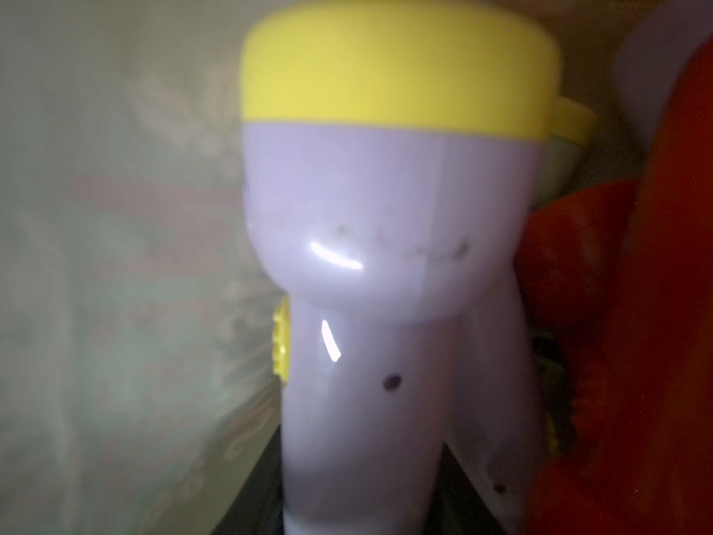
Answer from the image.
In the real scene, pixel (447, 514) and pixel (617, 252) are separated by 73 mm, point to point.
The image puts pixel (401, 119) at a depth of 42 mm.
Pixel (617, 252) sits 77 mm from the camera.
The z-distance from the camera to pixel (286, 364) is 61 mm.
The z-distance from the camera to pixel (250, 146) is 53 mm.
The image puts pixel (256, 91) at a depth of 50 mm.
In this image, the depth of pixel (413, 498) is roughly 63 mm.
